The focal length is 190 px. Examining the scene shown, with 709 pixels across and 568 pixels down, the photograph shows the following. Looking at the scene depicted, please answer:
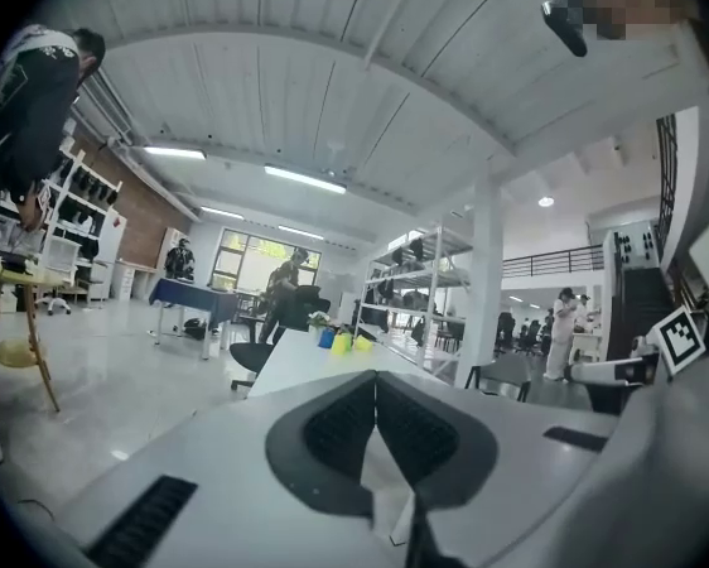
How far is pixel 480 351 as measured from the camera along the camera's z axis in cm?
150.4

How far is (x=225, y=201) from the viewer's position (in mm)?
4011

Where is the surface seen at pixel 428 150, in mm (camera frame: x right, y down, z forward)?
(878, -1646, 1947)

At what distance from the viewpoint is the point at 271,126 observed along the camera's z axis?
1963 millimetres

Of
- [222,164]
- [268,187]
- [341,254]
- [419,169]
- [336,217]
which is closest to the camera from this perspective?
[419,169]

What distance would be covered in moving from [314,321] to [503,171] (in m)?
2.423

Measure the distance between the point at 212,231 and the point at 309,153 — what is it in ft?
13.832

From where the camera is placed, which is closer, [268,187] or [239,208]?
[268,187]

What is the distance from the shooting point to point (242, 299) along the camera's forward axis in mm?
4583

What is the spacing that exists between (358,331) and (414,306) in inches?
72.35

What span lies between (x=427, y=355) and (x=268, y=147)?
3418 mm

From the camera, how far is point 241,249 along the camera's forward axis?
4.944m

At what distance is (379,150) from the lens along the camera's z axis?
2157mm

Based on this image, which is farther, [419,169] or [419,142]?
[419,169]

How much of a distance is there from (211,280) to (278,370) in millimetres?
5683

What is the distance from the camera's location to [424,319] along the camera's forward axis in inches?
65.94

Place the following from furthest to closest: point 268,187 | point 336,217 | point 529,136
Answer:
point 336,217, point 268,187, point 529,136

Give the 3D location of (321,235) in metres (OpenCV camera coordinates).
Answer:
(-0.904, -1.296, 5.006)

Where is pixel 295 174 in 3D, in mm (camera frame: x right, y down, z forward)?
(-840, -1513, 2411)

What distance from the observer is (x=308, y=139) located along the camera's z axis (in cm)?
215.1

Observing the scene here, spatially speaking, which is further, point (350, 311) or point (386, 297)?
point (350, 311)

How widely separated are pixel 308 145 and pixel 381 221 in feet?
7.735

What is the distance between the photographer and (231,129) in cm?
199.4
